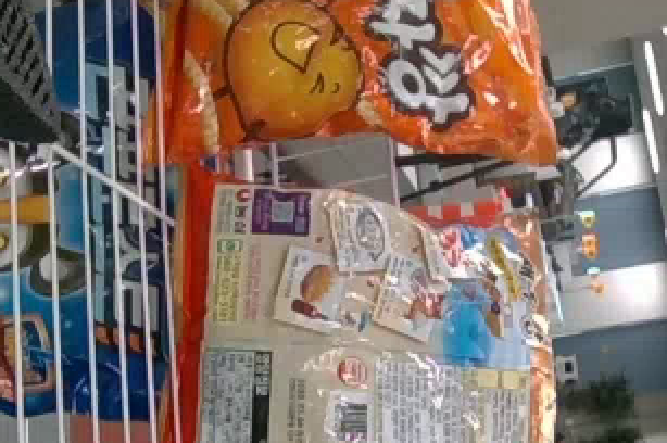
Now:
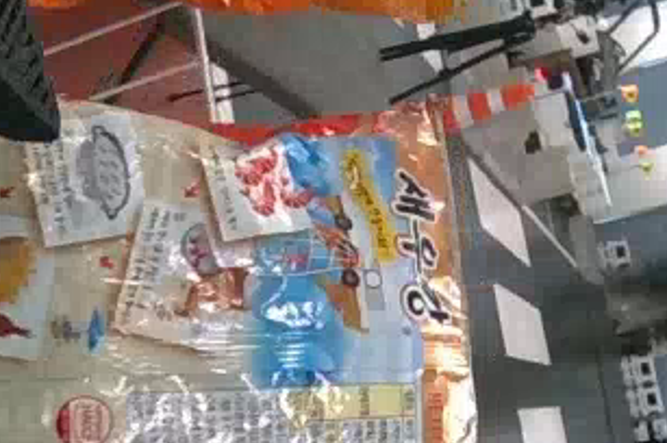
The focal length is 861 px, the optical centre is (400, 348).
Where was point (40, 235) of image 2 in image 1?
[336, 265]
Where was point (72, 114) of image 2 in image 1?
[354, 201]
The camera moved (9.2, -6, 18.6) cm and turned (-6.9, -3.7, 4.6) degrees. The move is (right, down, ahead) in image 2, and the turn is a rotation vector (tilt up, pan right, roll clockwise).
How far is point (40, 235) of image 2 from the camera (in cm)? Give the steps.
In image 1: (336, 265)
Lens distortion: small
With the camera's turn undone = (336, 265) rotated by (6.9, 3.7, -4.6) degrees = (380, 162)
Disparity in x = 380 − 40 = 340 px
Pixels from centre = 380 − 400 = -20 px
Depth = (focal length × move right − pixels from centre × move ahead) / disparity = (861 × 9.2 − (-20) × 18.6) / 340 = (7921.2 − (-372)) / 340 = 8293.2 / 340 = 24.4 cm
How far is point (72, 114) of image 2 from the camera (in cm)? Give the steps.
In image 1: (354, 201)
Lens distortion: small
With the camera's turn undone = (354, 201) rotated by (6.9, 3.7, -4.6) degrees = (393, 94)
Disparity in x = 393 − 72 = 321 px
Pixels from centre = 393 − 400 = -7 px
Depth = (focal length × move right − pixels from centre × move ahead) / disparity = (861 × 9.2 − (-7) × 18.6) / 321 = (7921.2 − (-130.2)) / 321 = 8051.4 / 321 = 25.1 cm
